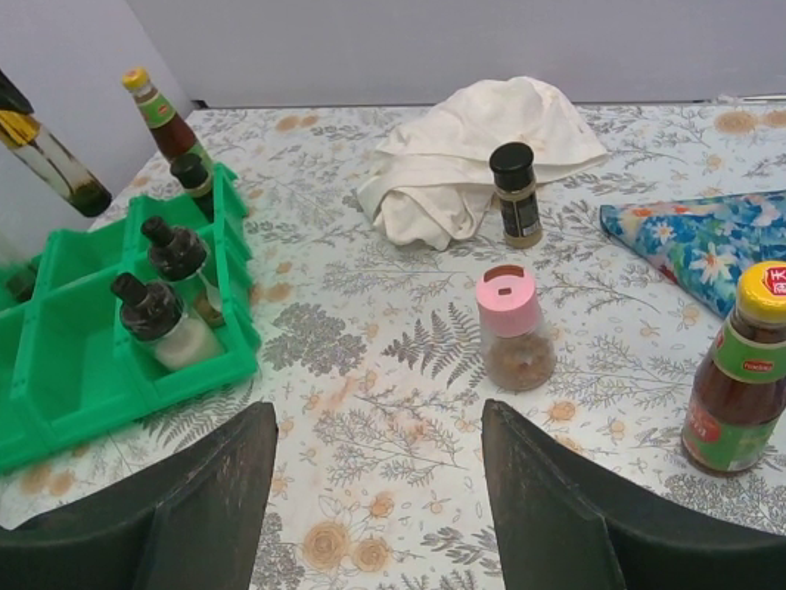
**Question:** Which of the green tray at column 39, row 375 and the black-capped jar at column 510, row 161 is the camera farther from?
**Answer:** the green tray

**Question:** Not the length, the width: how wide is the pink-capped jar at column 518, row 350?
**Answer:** approx. 5.0 cm

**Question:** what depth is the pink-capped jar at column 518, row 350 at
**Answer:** approx. 46.9 cm

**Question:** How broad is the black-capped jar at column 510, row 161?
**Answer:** approx. 3.4 cm

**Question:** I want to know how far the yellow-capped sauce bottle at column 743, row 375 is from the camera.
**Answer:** approx. 32.6 cm

